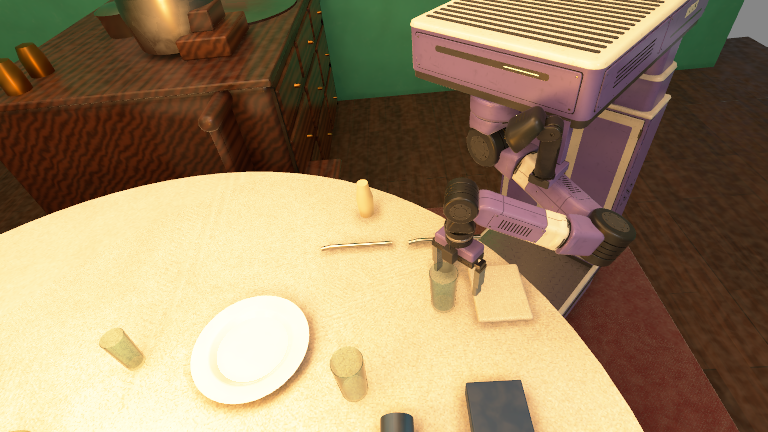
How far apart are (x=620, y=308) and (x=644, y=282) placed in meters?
0.214

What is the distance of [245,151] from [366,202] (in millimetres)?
819

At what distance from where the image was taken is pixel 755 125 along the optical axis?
2821 mm

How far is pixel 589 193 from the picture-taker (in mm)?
1635

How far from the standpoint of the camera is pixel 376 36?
3255 millimetres

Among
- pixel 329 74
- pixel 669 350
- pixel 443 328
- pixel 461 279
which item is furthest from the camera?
pixel 329 74

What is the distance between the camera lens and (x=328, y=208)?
1443mm

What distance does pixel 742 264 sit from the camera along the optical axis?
6.634 ft

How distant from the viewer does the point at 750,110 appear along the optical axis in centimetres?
295.3

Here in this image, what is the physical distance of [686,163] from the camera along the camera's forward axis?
2.601 meters

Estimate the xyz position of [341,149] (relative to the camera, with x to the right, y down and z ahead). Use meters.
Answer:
(-0.312, -0.489, 3.067)

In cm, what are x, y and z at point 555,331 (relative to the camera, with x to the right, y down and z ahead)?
(42.3, 28.5, 102.9)

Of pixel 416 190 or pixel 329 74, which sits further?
pixel 329 74

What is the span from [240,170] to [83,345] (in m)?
0.891

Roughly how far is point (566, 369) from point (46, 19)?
4.106m

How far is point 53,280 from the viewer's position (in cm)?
131.2

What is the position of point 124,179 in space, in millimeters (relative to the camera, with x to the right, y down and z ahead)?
(-1251, -176, 2011)

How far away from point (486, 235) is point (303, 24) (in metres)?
1.558

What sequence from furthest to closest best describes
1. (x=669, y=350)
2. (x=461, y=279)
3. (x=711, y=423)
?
(x=669, y=350) > (x=711, y=423) > (x=461, y=279)

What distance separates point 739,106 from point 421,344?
3342mm

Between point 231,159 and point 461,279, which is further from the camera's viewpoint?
point 231,159

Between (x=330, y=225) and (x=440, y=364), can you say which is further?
(x=330, y=225)

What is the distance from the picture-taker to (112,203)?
1.577 metres
